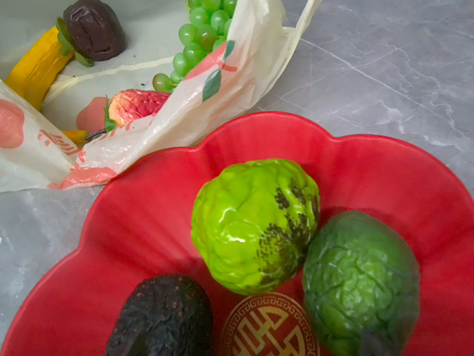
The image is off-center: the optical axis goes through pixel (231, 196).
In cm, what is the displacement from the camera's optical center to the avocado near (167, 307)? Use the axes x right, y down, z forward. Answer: (-4.1, 5.2, 13.2)
